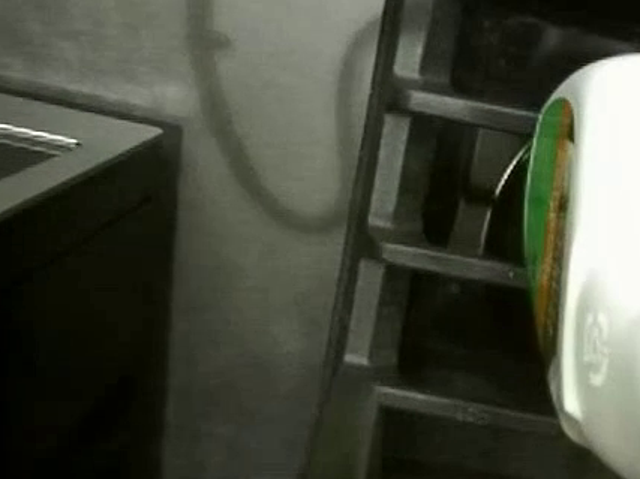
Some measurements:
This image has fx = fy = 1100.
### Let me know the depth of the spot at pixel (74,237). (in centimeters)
41.5 centimeters

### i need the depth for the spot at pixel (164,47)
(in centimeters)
52.9 centimeters

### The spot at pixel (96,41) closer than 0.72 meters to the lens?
Yes

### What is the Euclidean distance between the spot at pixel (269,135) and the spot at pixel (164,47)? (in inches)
2.4 inches

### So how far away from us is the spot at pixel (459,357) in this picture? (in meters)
0.499 meters

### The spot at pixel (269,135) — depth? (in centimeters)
53.1 centimeters

